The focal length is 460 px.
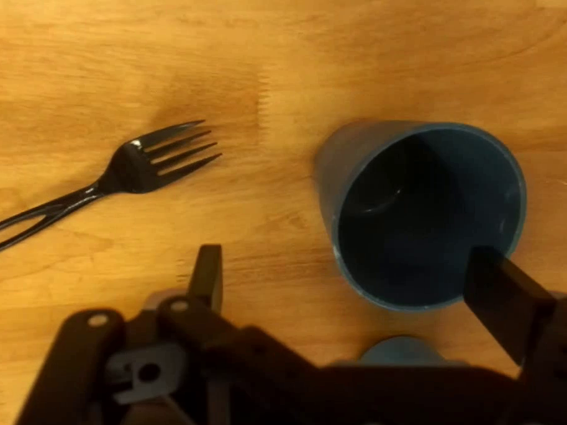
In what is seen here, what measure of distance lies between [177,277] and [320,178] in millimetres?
105

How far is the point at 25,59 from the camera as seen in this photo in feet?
0.691

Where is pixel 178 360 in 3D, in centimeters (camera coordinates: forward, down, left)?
(11.2, 3.7, 2.6)

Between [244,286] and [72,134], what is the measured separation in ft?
0.414

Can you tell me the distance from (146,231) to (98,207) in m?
0.028

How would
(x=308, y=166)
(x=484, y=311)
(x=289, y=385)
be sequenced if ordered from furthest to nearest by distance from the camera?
(x=308, y=166) > (x=484, y=311) > (x=289, y=385)

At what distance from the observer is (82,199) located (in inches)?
9.03

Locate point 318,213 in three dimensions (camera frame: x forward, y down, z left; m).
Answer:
(0.261, 0.001, -0.020)

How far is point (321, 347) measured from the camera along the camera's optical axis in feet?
0.958

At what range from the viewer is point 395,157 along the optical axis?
0.838ft

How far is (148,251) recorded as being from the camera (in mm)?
252

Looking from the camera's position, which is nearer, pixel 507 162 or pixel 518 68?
pixel 507 162

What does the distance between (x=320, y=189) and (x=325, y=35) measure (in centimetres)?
8.0

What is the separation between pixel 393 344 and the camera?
28.9 centimetres

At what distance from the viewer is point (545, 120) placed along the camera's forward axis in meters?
0.264

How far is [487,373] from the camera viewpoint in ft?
0.319

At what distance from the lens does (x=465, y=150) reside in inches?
7.77

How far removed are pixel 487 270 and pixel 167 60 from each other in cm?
17.0

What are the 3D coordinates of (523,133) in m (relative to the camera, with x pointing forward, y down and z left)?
(0.265, -0.045, -0.134)

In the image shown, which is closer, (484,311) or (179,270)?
(484,311)

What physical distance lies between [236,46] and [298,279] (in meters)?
0.136

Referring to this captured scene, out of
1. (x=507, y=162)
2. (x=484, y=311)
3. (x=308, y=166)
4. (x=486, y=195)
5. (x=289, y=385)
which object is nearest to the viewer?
(x=289, y=385)

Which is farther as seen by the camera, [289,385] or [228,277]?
[228,277]
